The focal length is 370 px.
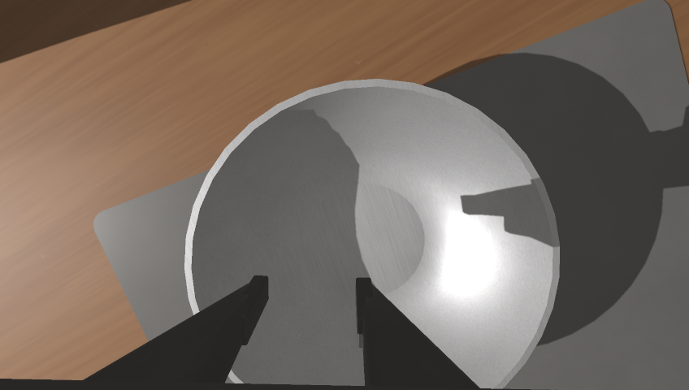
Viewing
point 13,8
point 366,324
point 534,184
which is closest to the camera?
point 366,324

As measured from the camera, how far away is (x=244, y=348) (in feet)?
0.585

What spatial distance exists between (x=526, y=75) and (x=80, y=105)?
24.3cm

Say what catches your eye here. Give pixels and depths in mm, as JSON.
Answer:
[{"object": "bowl", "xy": [382, 218], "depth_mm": 206}]

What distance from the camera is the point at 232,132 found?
0.672ft

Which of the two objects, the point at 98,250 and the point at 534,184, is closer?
the point at 534,184

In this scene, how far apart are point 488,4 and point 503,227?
4.59 inches

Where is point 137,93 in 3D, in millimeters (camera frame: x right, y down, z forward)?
(-113, -56, 202)

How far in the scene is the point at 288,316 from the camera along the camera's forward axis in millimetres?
201

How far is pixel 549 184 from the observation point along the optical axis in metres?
0.207

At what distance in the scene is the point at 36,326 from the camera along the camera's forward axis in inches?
8.75

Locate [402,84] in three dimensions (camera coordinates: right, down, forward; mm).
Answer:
(23, -44, 148)

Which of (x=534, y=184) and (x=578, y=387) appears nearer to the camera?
(x=534, y=184)

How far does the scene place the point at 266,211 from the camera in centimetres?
19.4

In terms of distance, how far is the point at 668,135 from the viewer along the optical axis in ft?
0.665

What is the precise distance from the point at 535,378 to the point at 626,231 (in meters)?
0.101

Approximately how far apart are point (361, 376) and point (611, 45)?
219 mm

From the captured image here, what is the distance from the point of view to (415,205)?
20.5 cm
